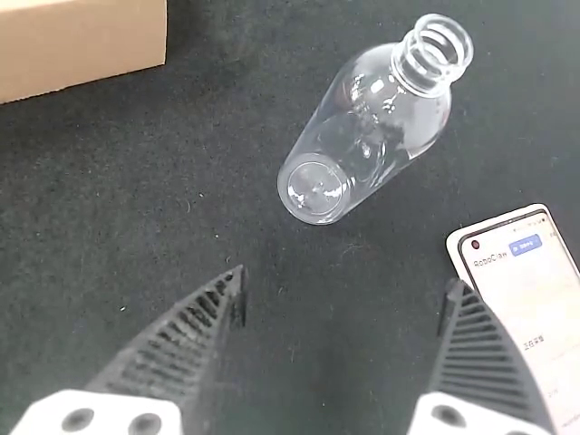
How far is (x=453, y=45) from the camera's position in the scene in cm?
11.3

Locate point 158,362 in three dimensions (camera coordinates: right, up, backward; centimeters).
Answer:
(-2.8, -3.2, -9.0)

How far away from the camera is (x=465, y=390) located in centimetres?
8.0

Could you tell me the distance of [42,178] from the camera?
7.04 inches

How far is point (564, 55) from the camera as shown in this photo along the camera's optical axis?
27.9 centimetres

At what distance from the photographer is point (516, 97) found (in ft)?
0.846

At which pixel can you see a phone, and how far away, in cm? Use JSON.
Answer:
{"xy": [518, 273], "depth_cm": 22.4}

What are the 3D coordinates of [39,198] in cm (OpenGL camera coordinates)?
(-10.5, 0.7, -17.7)

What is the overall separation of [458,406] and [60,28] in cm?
18.2

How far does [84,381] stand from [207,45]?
0.550ft

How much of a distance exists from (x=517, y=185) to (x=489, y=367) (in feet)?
0.609

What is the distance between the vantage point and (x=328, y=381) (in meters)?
0.185

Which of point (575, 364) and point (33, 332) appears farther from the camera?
point (575, 364)

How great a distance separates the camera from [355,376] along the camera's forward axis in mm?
189

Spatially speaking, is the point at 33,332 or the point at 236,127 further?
the point at 236,127

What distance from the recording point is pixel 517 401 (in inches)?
3.03

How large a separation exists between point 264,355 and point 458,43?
14.1 cm

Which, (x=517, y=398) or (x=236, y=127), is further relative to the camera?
(x=236, y=127)
